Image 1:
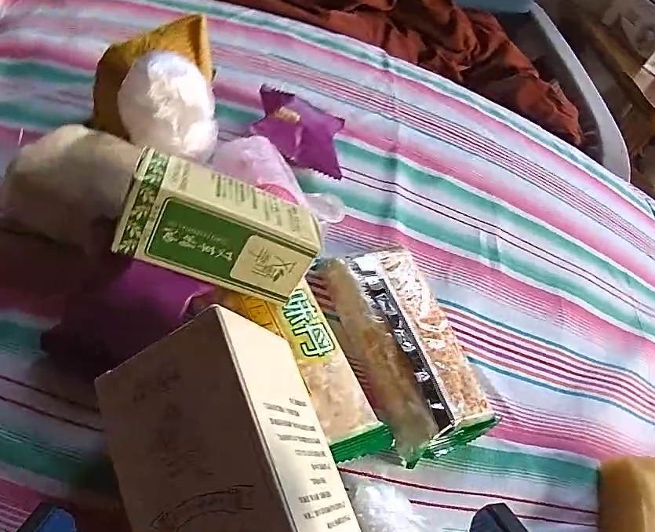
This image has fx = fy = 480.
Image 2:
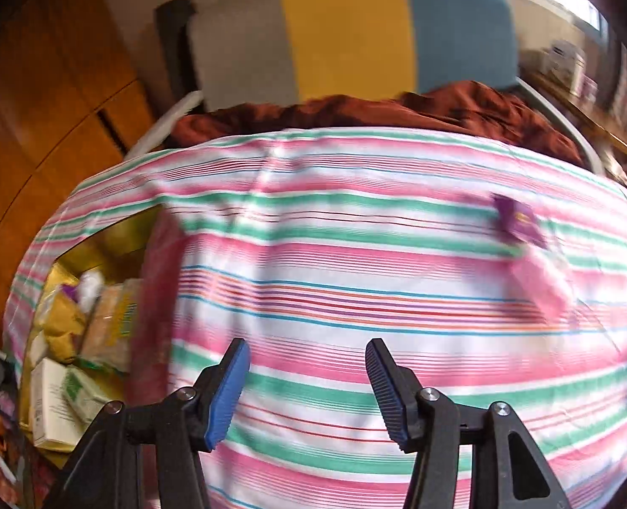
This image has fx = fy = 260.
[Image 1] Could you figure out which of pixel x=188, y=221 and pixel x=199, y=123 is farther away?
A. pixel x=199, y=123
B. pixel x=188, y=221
A
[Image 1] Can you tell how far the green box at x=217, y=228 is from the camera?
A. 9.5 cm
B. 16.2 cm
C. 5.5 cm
B
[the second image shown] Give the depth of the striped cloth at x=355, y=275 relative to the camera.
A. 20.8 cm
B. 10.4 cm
A
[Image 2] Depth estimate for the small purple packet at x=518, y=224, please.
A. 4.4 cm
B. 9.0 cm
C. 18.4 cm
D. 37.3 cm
C
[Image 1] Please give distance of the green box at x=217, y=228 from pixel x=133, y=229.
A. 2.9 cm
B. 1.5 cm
A
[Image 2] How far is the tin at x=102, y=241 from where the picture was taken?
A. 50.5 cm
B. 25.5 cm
B
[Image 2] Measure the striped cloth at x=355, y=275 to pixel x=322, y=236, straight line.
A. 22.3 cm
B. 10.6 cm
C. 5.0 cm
C
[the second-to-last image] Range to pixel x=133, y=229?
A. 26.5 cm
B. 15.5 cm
B
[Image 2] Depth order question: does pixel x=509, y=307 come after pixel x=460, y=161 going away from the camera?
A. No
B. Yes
A
